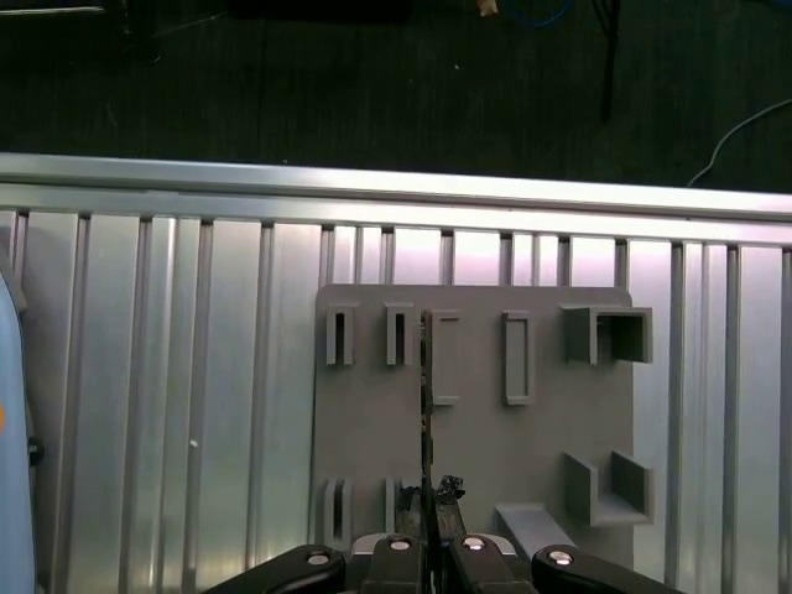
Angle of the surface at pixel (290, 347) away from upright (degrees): 90
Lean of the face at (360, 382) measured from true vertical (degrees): 89
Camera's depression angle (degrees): 86
